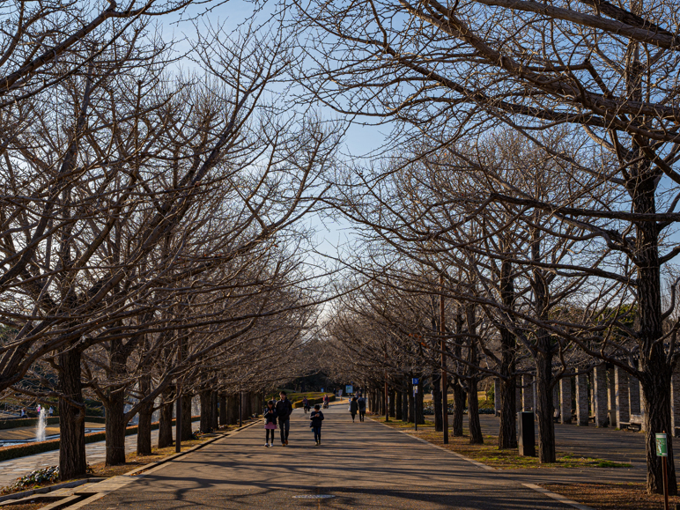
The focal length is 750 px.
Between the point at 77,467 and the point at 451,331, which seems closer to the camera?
the point at 77,467

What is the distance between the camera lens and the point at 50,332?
10.2 meters

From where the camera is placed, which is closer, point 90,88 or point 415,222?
point 90,88

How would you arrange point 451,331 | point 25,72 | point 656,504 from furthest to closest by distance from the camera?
point 451,331, point 656,504, point 25,72

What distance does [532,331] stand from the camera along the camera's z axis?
1773 cm

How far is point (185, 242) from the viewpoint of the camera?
1124 centimetres

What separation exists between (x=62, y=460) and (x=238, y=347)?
28.7ft

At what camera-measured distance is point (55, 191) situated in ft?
22.5

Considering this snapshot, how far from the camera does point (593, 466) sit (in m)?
17.4

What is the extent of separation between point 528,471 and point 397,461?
166 inches

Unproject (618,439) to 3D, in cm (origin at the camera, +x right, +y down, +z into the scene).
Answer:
(1062, 705, 2850)

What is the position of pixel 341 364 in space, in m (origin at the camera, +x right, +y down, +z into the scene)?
(0.10, 9.05, 61.63)

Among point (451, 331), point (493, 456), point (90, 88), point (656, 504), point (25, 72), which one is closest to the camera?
point (25, 72)

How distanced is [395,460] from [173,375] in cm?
667

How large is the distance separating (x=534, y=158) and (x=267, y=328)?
59.6ft

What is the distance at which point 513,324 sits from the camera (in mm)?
15543

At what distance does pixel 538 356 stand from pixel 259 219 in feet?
32.5

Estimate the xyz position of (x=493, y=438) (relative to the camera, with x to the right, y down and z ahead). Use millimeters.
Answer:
(6029, 7192, 29272)

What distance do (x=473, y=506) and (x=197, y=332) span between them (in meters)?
7.98

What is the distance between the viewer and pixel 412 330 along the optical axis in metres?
23.5

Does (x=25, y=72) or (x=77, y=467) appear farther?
(x=77, y=467)

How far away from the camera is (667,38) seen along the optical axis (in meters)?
6.95

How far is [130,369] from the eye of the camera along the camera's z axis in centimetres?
2094
